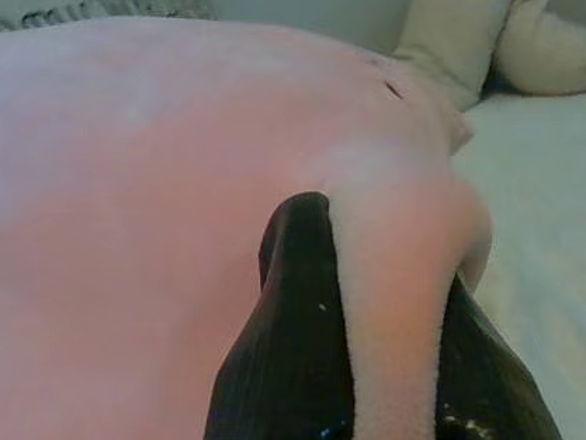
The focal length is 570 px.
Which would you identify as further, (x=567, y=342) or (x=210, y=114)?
(x=567, y=342)

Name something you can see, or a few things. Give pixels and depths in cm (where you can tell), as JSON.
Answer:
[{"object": "pink pillow", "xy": [68, 215]}, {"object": "beige soft toy", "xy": [489, 10], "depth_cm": 101.3}]

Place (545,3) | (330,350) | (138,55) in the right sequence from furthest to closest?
(545,3) > (138,55) > (330,350)

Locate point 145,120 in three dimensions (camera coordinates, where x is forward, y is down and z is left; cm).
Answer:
(15.6, -2.7, 4.0)

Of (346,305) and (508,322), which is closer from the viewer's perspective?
(346,305)

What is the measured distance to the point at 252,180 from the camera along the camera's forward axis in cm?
13.2

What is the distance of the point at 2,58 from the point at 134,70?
0.166 feet

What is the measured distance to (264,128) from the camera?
0.14 meters

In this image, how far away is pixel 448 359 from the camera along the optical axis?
0.06 m

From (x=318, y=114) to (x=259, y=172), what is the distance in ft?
0.08

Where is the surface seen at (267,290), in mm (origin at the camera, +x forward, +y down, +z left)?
(70, 9, 3)

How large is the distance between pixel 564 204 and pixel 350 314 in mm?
657

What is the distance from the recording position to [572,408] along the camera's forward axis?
15.02 inches

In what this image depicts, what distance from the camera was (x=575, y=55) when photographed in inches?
39.10

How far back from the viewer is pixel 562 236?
1.912 feet

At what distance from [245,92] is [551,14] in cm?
106.4

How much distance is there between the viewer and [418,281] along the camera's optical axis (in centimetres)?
6.7

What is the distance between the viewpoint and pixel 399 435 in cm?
5.7
